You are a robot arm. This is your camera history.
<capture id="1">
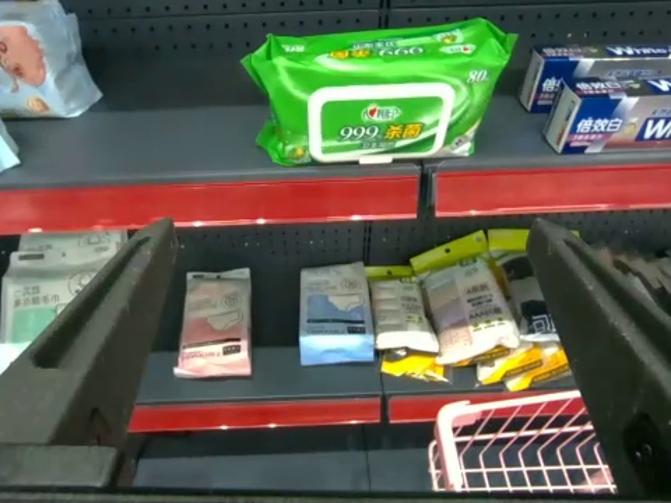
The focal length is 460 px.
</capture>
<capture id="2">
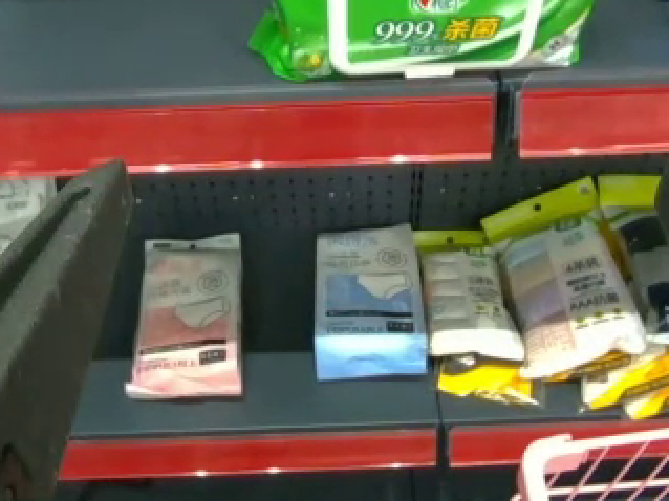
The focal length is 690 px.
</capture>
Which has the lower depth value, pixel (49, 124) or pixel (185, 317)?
pixel (49, 124)
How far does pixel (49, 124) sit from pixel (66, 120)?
1.1 cm
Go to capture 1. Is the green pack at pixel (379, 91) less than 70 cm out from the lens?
yes
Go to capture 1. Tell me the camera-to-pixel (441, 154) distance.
39.8 cm
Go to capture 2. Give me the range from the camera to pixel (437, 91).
38.3 cm
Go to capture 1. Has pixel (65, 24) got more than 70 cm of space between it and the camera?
no
